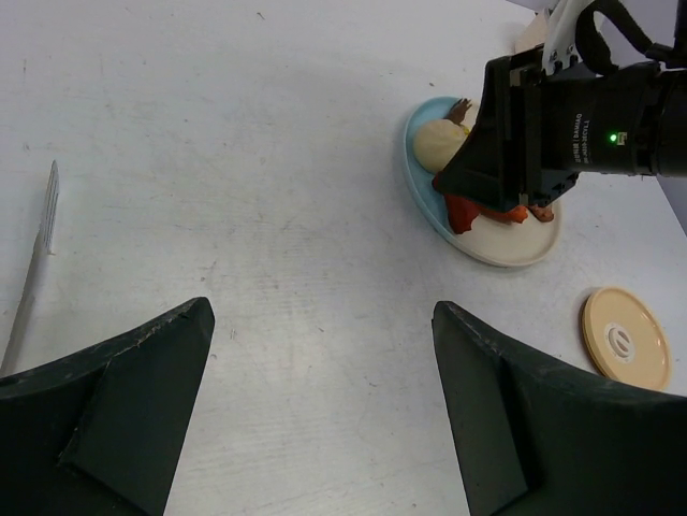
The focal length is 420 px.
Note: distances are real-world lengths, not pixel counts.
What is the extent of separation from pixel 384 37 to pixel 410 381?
1.294 feet

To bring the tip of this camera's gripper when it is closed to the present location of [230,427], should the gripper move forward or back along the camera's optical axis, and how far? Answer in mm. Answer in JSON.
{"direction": "forward", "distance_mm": 121}

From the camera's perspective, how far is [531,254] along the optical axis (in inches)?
17.68

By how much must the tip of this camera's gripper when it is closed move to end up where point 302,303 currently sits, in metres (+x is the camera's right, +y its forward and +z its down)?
(-0.020, 0.174, 0.015)

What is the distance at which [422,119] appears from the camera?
1.482 feet

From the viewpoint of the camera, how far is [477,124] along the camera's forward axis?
29.3 centimetres

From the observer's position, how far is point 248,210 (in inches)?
13.23

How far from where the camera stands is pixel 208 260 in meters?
0.31

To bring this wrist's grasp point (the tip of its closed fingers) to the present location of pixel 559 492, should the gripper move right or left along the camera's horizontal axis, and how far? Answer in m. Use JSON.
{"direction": "right", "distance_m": 0.042}

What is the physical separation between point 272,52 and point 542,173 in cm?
28.5

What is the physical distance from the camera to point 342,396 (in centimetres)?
30.8

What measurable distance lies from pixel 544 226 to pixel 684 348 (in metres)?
0.22

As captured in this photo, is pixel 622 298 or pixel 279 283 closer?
pixel 279 283

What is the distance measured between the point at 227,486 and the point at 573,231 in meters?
0.46

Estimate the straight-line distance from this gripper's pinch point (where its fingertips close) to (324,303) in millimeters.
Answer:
182

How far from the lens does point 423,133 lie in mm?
406

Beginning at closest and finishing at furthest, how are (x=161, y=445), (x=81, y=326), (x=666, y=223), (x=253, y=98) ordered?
(x=161, y=445), (x=81, y=326), (x=253, y=98), (x=666, y=223)

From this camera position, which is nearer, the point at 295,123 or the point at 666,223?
the point at 295,123

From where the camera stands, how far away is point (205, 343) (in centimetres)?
14.6

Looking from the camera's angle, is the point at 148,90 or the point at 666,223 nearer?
the point at 148,90

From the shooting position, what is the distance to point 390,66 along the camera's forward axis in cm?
47.7

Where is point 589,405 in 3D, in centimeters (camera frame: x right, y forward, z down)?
(3.5, 5.7, 2.0)

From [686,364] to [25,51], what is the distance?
713mm

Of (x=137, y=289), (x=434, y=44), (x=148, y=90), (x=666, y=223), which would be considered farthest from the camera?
(x=666, y=223)

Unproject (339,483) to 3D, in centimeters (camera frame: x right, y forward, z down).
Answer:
(0.3, 28.4, 14.9)

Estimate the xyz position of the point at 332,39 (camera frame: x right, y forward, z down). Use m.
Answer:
(-0.003, 0.456, -0.242)

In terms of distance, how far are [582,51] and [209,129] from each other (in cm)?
27.3
